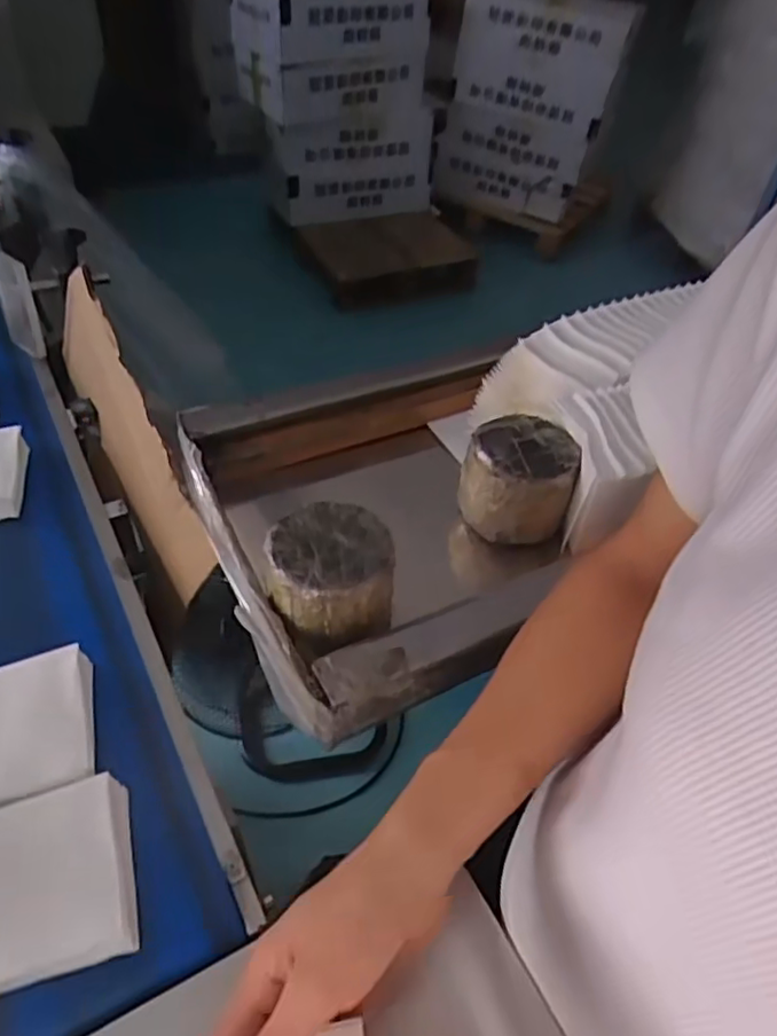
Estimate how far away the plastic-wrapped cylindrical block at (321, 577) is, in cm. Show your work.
Opposite edges: (319, 501), (319, 653)
True size ≈ 10.5 cm
Apparent size = 653 − 501 = 152 px
Focal length ≈ 720 px
Depth = focal length × true size ÷ apparent size = 720 × 10.5 ÷ 152 = 49.7 cm
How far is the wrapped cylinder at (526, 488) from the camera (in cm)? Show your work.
Opposite edges: (518, 414), (518, 546)
True size ≈ 10.7 cm
Apparent size = 546 − 414 = 132 px
Depth = focal length × true size ÷ apparent size = 720 × 10.7 ÷ 132 = 58.4 cm
